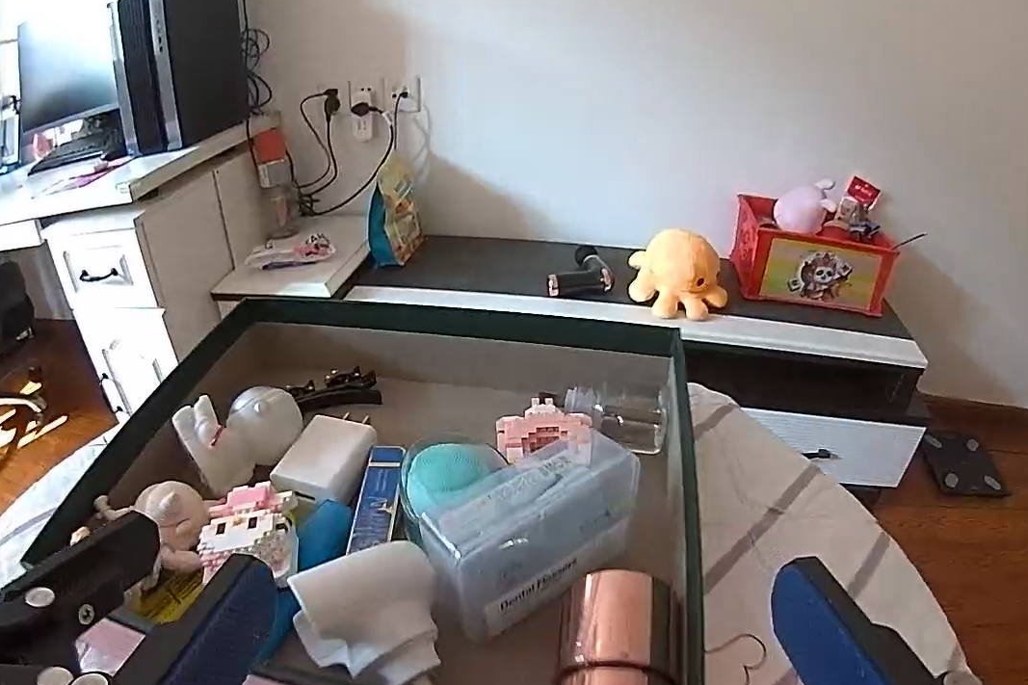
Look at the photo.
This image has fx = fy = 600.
[request] Keeping the yellow plush octopus at (677,266) visible while masking the white charger at (325,462), from which side of the image should a card slide in: left or right?
[reply] left
[request] Asked which side of the white charger at (325,462) the yellow plush octopus at (677,266) is on, which answer would be a lie, right or left?
[reply] left
[request] Suppose a person claims the yellow plush octopus at (677,266) is closer to the lens than the white charger at (325,462). Is that person wrong or right?
[reply] wrong
